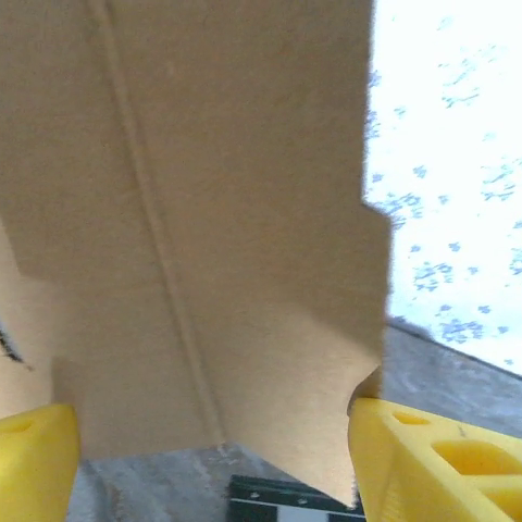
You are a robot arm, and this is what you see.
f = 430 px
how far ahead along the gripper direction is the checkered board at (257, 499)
~0.163 meters

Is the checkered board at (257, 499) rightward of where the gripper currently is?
yes

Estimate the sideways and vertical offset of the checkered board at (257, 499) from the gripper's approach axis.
0.039 meters right, 0.257 meters down

